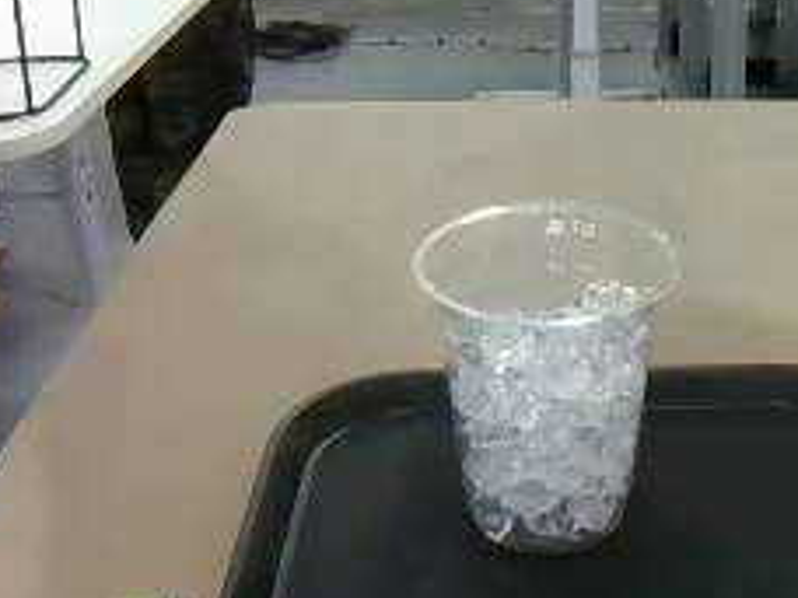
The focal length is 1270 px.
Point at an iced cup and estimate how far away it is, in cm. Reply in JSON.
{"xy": [547, 372], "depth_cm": 40.4}
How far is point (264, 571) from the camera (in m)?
0.434
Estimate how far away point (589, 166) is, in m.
0.788
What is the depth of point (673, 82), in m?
2.675
